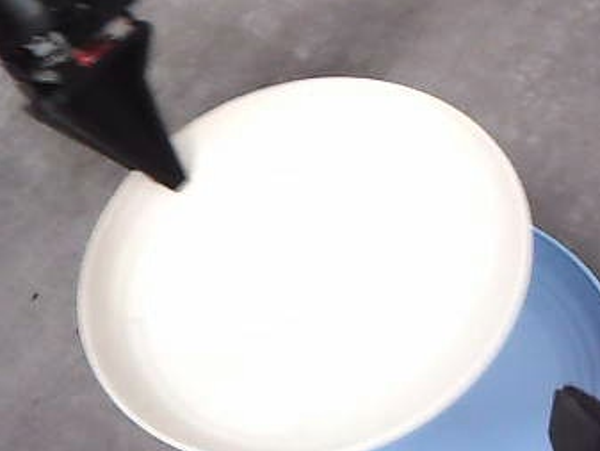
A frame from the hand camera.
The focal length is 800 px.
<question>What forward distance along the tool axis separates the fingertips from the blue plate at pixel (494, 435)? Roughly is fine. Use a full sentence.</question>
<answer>The blue plate at pixel (494, 435) lies ahead of the gripper tips, along the gripper axis, by 240 millimeters.</answer>
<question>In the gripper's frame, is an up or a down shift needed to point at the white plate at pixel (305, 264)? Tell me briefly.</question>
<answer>Move the gripper down.</answer>
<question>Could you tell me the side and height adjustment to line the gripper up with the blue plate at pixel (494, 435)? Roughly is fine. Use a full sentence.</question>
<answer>For the TCP to aim directly at the blue plate at pixel (494, 435), the required in-plane correction is 121 millimeters right and 179 millimeters down.</answer>
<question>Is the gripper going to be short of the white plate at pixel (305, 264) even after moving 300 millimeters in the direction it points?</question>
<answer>No.</answer>
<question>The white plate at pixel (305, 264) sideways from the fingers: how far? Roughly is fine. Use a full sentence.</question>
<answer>I need to move sideways to line up with the white plate at pixel (305, 264), and the move is 22 millimeters right.</answer>
